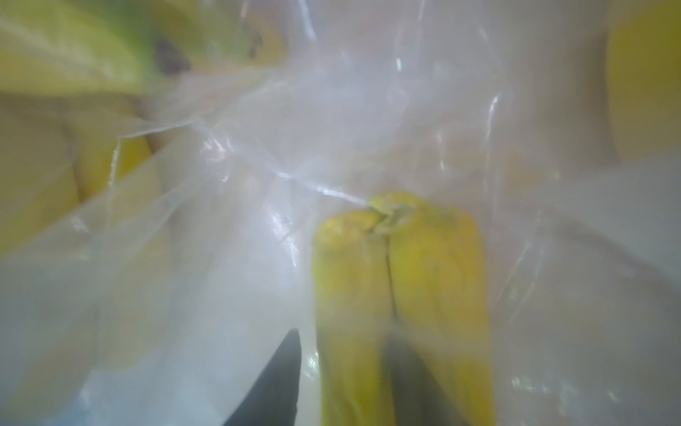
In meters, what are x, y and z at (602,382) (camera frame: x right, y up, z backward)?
(0.108, -0.068, -0.098)

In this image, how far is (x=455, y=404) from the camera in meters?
0.091

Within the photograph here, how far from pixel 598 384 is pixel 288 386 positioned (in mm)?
127

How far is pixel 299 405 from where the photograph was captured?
4.89 inches

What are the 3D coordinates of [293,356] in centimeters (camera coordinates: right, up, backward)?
(-1.7, -4.9, -8.3)

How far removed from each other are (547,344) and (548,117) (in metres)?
0.087

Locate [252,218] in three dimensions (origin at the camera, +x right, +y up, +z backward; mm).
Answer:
(-44, -5, -117)

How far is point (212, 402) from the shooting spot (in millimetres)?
141

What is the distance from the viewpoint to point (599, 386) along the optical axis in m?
0.099

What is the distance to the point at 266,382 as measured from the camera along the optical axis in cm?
6.8

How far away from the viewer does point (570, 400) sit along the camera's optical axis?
0.333 ft

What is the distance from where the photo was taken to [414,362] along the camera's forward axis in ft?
0.248

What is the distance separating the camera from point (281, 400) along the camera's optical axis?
7.1 cm

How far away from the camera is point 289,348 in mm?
82
